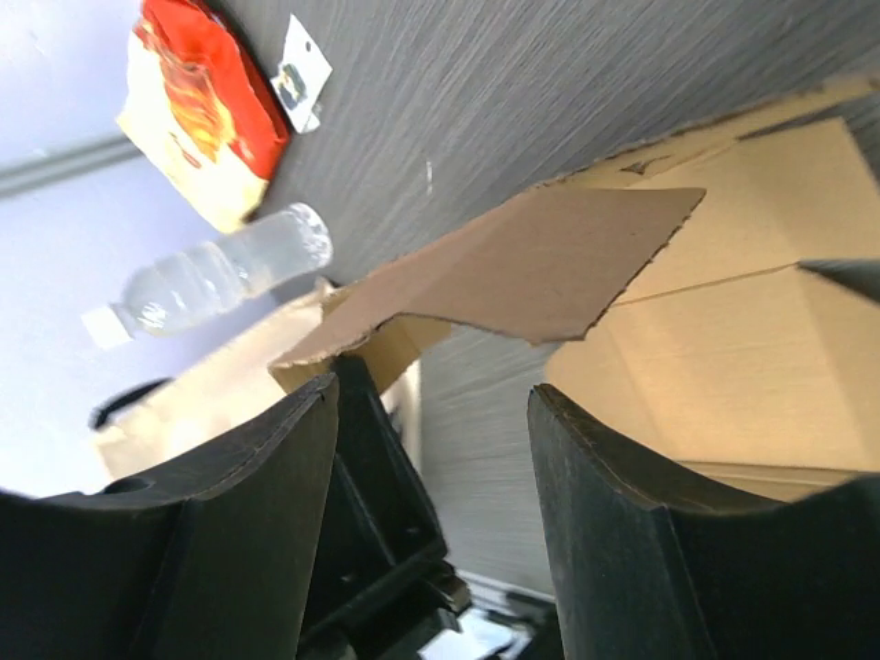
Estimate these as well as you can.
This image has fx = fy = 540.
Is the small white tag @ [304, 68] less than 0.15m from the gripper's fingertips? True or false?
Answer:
false
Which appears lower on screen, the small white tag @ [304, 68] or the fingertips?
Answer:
The fingertips are lower in the image.
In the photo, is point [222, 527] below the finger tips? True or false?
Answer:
True.
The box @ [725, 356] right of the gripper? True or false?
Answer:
true
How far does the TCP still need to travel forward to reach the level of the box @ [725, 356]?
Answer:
Something like 0.072m.
